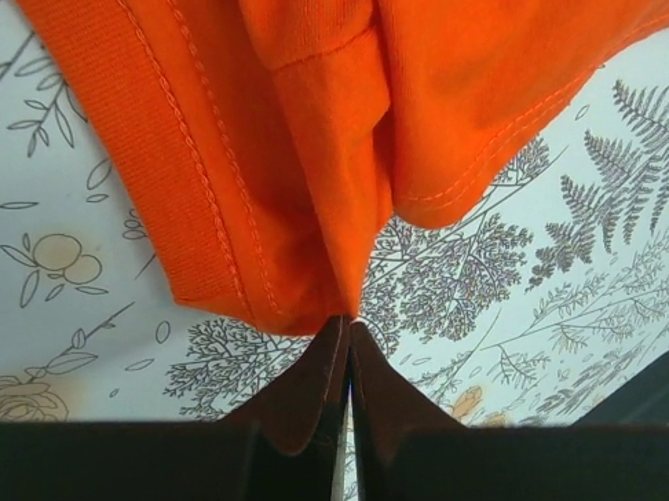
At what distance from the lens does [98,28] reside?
10.6 cm

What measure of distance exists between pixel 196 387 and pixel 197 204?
67 mm

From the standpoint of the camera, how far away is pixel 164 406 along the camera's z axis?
0.548 ft

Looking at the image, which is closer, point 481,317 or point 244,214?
point 244,214

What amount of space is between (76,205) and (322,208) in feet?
0.18

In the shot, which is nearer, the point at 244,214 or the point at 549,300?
the point at 244,214

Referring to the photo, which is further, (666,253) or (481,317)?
(666,253)

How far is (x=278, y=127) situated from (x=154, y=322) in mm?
65

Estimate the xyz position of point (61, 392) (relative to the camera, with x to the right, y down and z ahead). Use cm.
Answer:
(-7.4, 3.9, 14.7)

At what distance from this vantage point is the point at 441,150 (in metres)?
0.13

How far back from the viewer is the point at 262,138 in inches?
5.11

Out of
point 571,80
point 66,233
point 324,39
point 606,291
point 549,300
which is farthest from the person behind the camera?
point 606,291

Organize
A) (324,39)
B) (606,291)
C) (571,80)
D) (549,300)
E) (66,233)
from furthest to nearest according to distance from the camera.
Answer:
(606,291) > (549,300) > (571,80) > (66,233) > (324,39)

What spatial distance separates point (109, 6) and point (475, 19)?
0.246 feet

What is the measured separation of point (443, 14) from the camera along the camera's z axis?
11.2 centimetres

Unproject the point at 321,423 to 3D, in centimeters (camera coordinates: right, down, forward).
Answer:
(-0.2, 2.5, 7.8)

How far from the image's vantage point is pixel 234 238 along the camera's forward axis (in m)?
0.14

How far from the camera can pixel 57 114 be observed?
0.373ft

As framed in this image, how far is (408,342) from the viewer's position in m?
0.21

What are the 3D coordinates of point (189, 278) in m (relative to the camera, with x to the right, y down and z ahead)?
(-0.037, 0.007, 0.140)

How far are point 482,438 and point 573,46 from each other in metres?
0.13

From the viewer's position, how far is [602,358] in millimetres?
304

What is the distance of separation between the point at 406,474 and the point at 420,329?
0.587 feet
